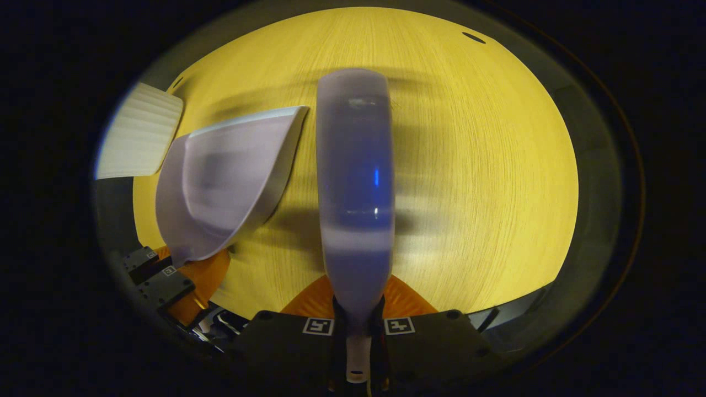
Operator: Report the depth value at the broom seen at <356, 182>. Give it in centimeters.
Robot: 7.9
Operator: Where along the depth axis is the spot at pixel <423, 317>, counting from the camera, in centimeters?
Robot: 6.0
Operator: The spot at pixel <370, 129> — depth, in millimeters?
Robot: 74
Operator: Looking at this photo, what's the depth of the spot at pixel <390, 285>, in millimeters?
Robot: 103
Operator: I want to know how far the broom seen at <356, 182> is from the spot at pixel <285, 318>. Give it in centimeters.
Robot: 8.7
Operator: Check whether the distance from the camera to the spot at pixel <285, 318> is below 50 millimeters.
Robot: no
